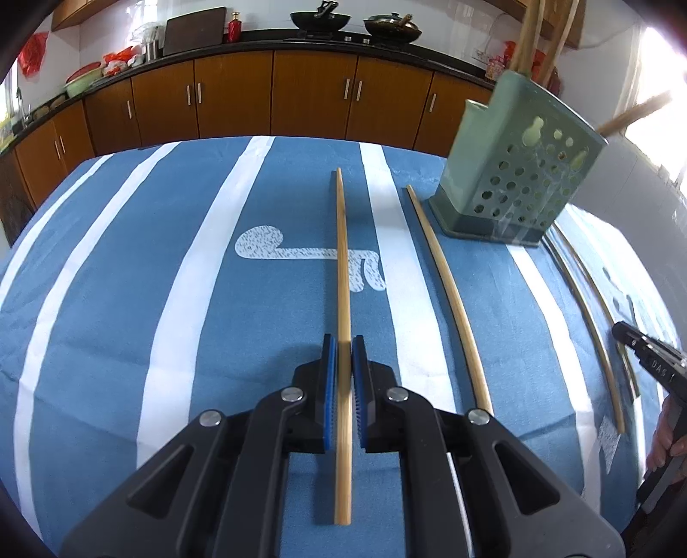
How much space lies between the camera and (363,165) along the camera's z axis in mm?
262

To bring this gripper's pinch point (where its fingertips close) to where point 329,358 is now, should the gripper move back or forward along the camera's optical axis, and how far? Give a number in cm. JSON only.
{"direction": "back", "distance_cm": 3.2}

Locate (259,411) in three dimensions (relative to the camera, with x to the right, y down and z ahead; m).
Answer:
(-0.023, 0.037, 0.065)

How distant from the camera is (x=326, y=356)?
0.099 meters

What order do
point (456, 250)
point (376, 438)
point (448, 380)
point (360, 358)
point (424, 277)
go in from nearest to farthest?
point (376, 438) → point (360, 358) → point (448, 380) → point (424, 277) → point (456, 250)

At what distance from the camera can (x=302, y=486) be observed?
0.087m

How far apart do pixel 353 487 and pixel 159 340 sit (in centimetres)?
12.3

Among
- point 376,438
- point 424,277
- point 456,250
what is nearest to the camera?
point 376,438

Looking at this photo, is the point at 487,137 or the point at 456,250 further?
the point at 456,250

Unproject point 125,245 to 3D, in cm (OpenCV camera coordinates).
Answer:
(-16.9, -2.7, 15.2)

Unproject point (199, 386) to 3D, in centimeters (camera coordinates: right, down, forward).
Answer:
(-7.0, 5.1, 10.7)

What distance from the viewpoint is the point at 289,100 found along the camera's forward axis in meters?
1.017

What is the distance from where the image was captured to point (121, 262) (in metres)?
0.142

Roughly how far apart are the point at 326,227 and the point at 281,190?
0.202 feet

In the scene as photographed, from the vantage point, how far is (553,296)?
183 mm

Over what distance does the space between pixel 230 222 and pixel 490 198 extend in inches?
7.94

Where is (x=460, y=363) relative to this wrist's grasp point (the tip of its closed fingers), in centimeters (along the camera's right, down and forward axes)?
(6.8, 1.3, 0.4)

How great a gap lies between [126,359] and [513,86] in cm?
27.9

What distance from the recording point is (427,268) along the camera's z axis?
0.587 ft

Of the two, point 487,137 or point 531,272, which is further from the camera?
point 531,272

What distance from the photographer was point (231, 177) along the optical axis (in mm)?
219

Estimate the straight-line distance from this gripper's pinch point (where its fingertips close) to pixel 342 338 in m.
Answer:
0.006

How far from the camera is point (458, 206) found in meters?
0.190

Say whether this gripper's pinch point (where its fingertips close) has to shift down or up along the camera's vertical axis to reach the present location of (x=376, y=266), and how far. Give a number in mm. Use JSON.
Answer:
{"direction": "up", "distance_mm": 44}

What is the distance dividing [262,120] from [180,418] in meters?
1.336

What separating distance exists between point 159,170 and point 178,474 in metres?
0.292

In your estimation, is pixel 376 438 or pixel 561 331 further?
pixel 561 331
